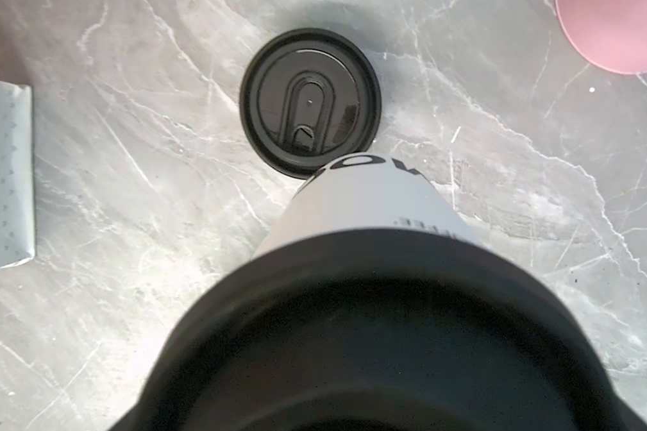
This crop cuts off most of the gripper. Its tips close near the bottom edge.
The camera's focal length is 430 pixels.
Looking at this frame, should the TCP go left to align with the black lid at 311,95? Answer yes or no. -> yes
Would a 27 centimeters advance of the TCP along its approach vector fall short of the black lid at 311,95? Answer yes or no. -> no
